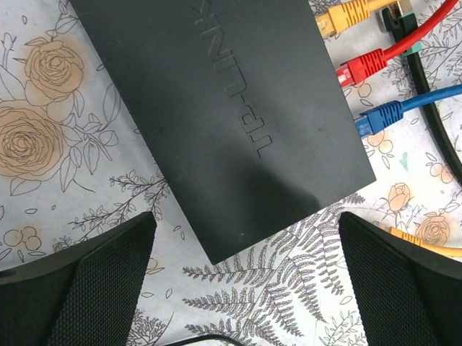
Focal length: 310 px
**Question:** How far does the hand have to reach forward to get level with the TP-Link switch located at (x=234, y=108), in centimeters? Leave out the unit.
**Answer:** 3.9

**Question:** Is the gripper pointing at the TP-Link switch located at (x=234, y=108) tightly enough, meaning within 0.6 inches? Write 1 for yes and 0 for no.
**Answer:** 0

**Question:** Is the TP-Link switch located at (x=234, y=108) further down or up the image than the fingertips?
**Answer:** up

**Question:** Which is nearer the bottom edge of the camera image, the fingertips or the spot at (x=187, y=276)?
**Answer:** the spot at (x=187, y=276)

